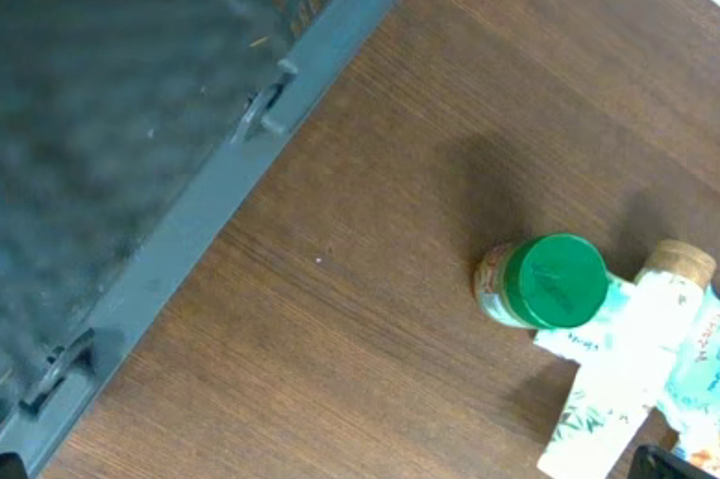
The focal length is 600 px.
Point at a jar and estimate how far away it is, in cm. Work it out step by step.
Position in the image: (543, 280)
Opposite edges: (474, 281), (608, 281)
Apparent size = 608 - 474 = 134 px
Actual size ~ 9.5 cm
Depth = focal length * actual size / apparent size = 600 * 9.5 / 134 = 42.5 cm
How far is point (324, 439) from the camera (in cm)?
45.9
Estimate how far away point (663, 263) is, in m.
0.470
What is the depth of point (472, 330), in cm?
48.3
